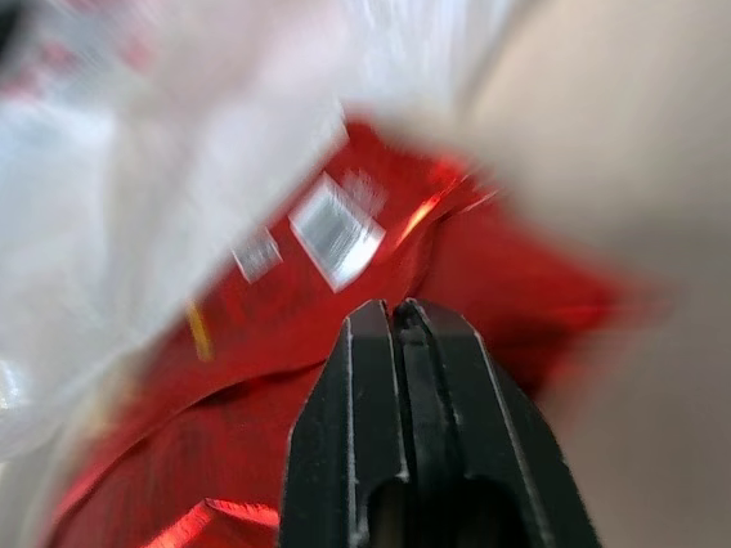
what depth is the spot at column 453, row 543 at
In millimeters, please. 59 mm from the camera.
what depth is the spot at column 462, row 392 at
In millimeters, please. 64 mm from the camera.
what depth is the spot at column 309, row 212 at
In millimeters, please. 150 mm from the camera.
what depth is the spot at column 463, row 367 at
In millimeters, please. 67 mm from the camera.
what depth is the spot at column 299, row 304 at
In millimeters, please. 138 mm from the camera.
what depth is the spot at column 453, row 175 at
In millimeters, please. 123 mm from the camera.
